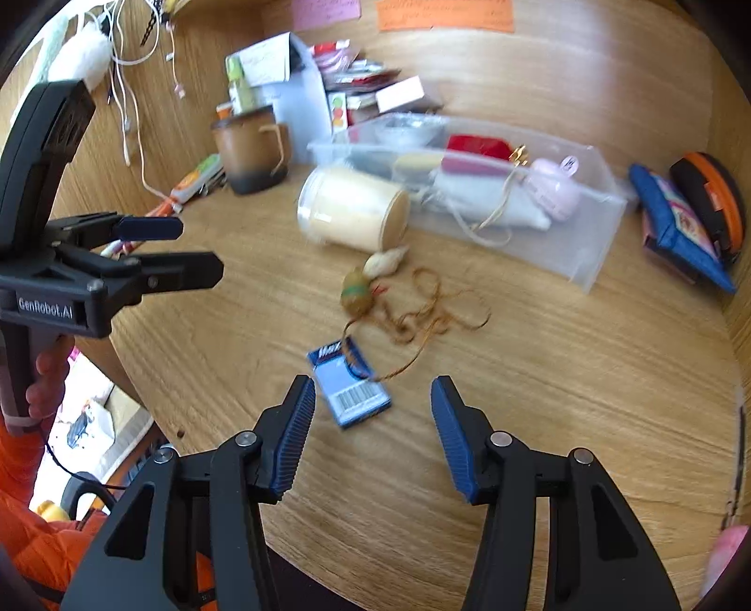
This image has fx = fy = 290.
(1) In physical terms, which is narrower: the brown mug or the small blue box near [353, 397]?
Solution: the small blue box
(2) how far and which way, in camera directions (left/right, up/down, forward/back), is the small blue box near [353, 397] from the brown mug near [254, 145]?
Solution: 137mm right; 248mm down; 162mm back
